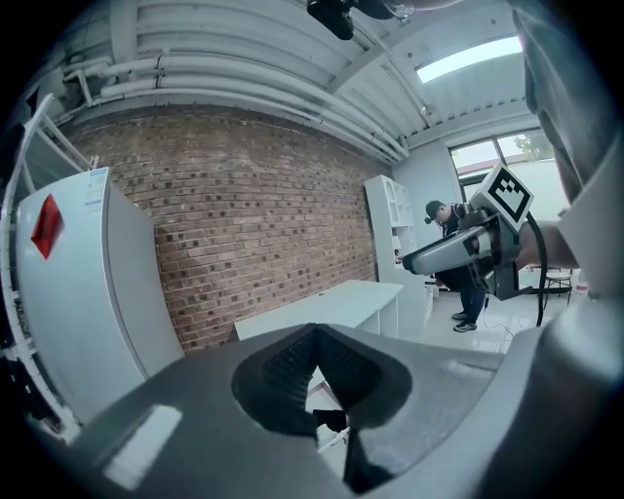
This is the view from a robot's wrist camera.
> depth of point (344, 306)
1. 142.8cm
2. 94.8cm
2
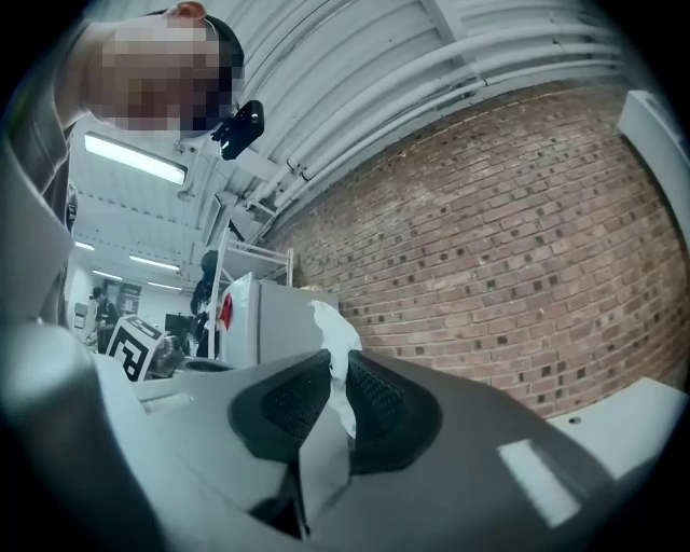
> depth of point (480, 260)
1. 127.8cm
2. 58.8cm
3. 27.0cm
2
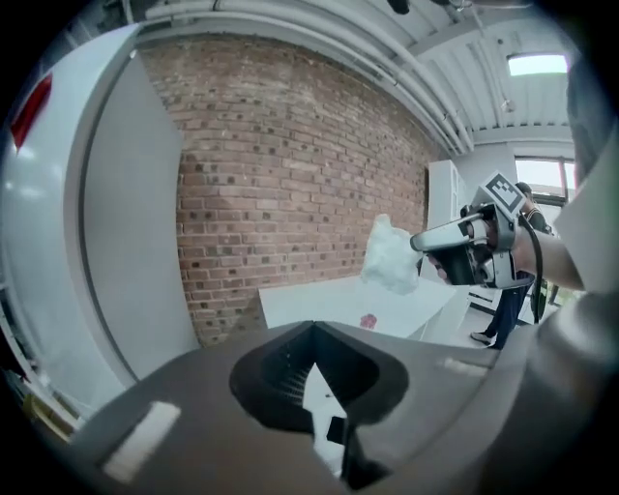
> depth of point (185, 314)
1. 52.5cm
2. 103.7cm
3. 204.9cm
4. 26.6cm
1
